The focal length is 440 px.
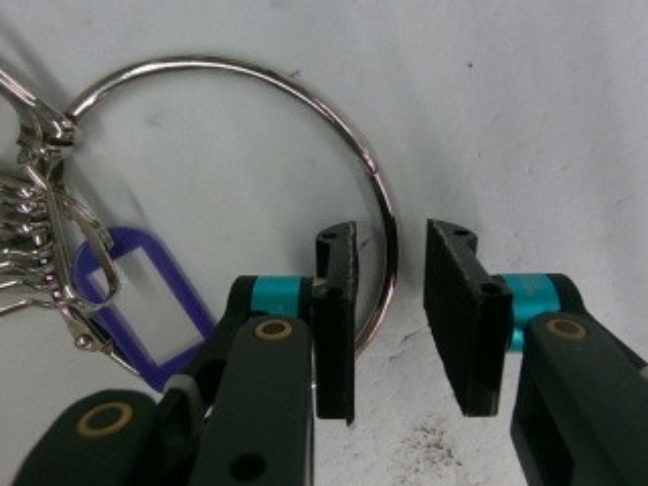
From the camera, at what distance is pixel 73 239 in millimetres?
107

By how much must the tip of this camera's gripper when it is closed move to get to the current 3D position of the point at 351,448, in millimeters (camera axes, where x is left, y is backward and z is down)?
(6, -16, 54)

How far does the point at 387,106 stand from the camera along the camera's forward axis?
0.098 metres

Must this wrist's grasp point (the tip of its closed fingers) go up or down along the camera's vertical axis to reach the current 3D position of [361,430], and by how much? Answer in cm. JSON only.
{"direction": "down", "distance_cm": 4.7}

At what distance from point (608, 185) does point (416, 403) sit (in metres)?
0.076

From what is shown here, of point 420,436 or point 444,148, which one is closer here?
point 444,148

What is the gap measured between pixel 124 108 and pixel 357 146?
0.172 ft

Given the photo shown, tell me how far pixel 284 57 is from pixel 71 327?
3.30 inches

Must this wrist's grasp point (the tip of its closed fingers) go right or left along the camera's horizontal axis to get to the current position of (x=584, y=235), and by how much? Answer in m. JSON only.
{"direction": "right", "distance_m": 0.051}

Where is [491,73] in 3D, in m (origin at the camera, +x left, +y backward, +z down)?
(-0.037, -0.096, -0.038)

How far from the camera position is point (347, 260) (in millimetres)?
77

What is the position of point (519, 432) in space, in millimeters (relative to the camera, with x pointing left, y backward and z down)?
(-32, -70, 31)

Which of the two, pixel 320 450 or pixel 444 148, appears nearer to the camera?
pixel 444 148

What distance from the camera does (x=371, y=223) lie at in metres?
0.107

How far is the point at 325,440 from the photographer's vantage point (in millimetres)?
127

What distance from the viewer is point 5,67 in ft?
0.316

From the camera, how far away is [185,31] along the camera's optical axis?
94 mm

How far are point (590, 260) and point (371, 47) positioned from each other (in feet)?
0.248

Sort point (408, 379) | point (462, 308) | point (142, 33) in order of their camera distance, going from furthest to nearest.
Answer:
point (408, 379) → point (142, 33) → point (462, 308)

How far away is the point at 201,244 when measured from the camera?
0.109m

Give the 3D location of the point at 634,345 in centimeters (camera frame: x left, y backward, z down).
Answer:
(-8.5, -11.6, 2.8)

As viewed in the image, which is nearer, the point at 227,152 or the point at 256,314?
the point at 256,314

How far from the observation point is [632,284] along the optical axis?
11.0 centimetres

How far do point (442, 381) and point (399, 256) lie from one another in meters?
0.040

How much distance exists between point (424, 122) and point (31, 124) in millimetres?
85

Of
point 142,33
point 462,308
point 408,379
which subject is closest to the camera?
point 462,308

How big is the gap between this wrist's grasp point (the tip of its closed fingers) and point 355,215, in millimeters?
16
